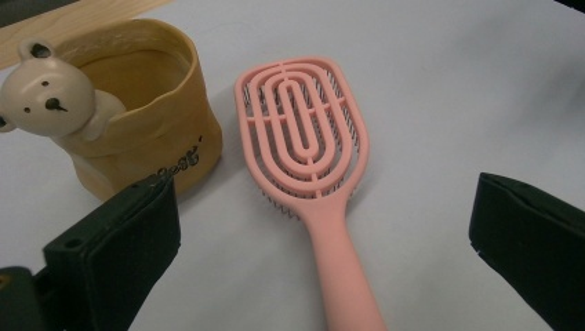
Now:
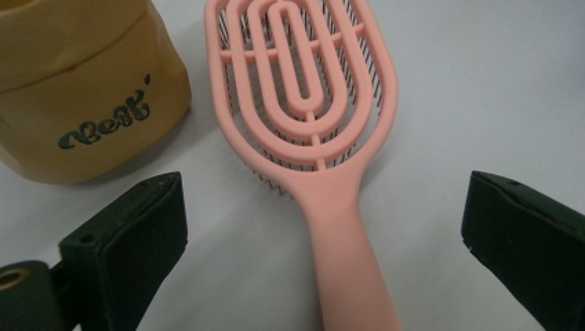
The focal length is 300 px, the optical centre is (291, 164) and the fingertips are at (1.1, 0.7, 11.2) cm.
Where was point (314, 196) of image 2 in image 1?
[314, 217]
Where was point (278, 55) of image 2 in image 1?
[286, 119]
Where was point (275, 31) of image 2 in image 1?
[283, 102]
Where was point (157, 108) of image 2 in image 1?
[203, 157]
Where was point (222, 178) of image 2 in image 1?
[246, 206]
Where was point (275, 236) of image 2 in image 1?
[286, 248]
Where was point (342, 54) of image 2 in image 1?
[331, 118]
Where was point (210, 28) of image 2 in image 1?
[239, 100]
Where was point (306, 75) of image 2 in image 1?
[306, 131]
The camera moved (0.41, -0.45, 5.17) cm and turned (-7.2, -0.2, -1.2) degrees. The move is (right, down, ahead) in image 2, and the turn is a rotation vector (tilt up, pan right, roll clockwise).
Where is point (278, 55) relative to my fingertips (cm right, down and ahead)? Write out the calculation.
Same point in image 1: (286, 119)
Lens distortion: small
Without the rotation = (286, 119) rotated by (7.2, 0.2, 1.2) degrees = (288, 79)
Parallax in y = 79 - 55 = 24 px
Pixels from centre = 79 - 164 = -85 px
Depth = (focal length * move down - pixels from centre * move ahead) / parallax = (300 * (-0.45) - (-85) * 5.17) / 24 = (-135 - (-439.45)) / 24 = 304.45 / 24 = 12.7 cm
Right of the camera = (x - centre x) * depth / focal length = (278 - 291) * 12.7 / 300 = -0.6 cm
Down from the camera = (y - centre y) * depth / focal length = (55 - 164) * 12.7 / 300 = -4.6 cm
From the fingertips = (right, down, depth) - fingertips = (-0.6, -4.6, 12.7) - (1.1, 0.7, 11.2) = (-1.7, -5.3, 1.5) cm
Between the fingers? no
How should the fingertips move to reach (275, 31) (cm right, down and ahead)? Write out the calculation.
Same point in image 1: (283, 102)
Lens distortion: small
Without the rotation = (283, 102) rotated by (7.2, 0.2, 1.2) degrees = (286, 61)
Parallax in y = 61 - 31 = 30 px
Pixels from centre = 61 - 164 = -103 px
Depth = (focal length * move down - pixels from centre * move ahead) / parallax = (300 * (-0.45) - (-103) * 5.17) / 30 = (-135 - (-532.51)) / 30 = 397.51 / 30 = 13.3 cm
Right of the camera = (x - centre x) * depth / focal length = (275 - 291) * 13.3 / 300 = -0.7 cm
Down from the camera = (y - centre y) * depth / focal length = (31 - 164) * 13.3 / 300 = -5.9 cm
From the fingertips = (right, down, depth) - fingertips = (-0.7, -5.9, 13.3) - (1.1, 0.7, 11.2) = (-1.8, -6.6, 2.1) cm
Between the fingers? no
